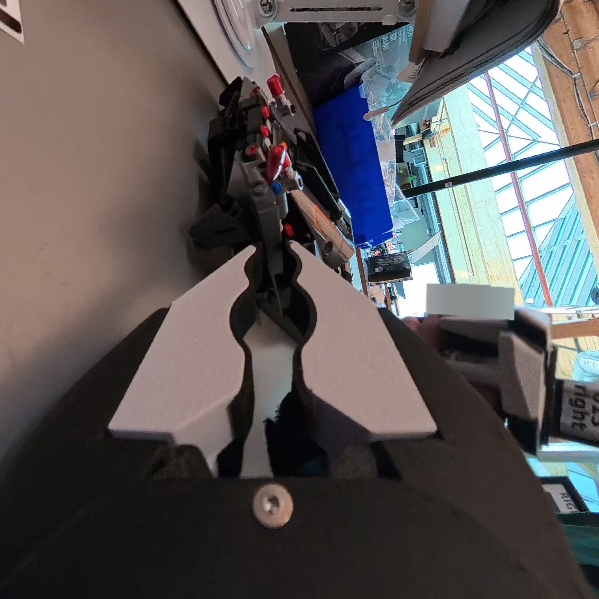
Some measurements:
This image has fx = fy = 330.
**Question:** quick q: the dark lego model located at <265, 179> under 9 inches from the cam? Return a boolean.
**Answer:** true

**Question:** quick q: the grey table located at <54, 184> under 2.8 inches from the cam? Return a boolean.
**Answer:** false

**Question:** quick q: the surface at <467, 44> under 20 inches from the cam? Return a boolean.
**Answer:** true

